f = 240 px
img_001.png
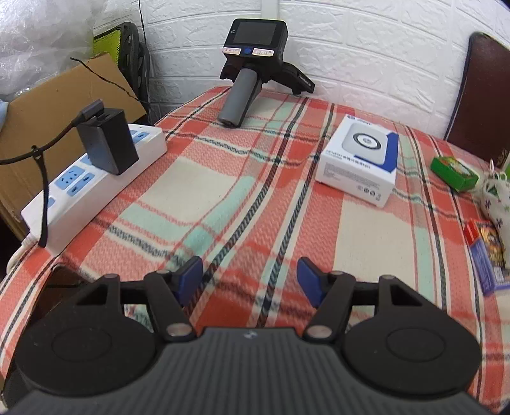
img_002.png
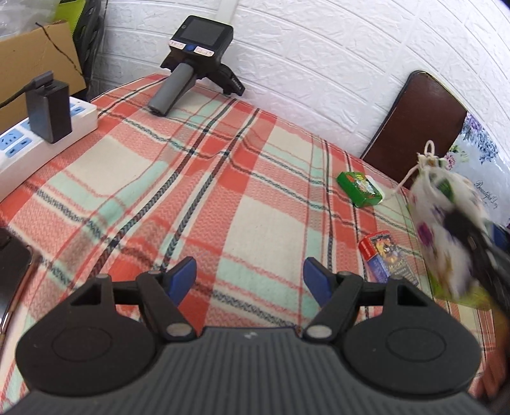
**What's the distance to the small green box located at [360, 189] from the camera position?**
around 316 mm

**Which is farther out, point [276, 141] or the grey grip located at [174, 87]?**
point [276, 141]

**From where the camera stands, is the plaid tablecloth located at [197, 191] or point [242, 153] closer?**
the plaid tablecloth located at [197, 191]

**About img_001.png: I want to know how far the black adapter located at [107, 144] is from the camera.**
around 168 mm

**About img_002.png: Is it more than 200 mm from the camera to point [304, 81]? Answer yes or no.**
yes

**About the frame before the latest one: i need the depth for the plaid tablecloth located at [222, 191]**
around 223 mm

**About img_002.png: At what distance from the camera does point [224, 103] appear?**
around 396 mm

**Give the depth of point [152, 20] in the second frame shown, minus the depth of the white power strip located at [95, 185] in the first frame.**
177 mm

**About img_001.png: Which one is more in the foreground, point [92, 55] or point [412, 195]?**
point [412, 195]

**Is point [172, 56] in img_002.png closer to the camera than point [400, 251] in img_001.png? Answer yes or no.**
no

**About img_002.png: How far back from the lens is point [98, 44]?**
around 356 mm

